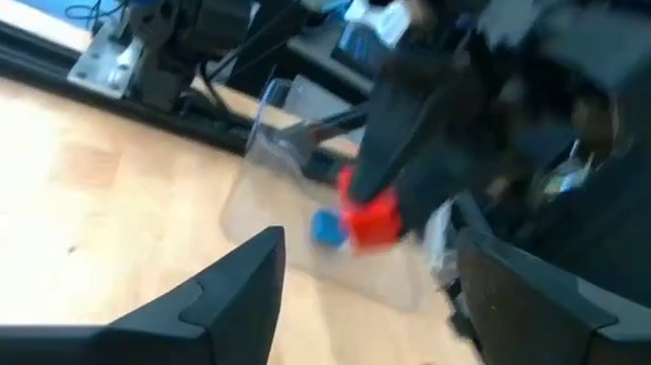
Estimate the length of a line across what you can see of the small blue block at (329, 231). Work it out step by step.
Real size ≈ 4.0 cm
Opposite edges: (329, 210), (329, 246)
Size in the image = 246 − 210 = 36 px
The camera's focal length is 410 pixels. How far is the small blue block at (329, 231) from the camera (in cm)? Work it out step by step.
Depth = focal length × real size / size in the image = 410 × 4.0 / 36 = 45.6 cm
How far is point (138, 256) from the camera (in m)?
0.304
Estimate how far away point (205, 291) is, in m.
0.070
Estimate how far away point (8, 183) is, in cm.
29.5
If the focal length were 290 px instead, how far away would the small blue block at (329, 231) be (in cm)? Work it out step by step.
Depth = focal length × real size / size in the image = 290 × 4.0 / 36 = 32.2 cm
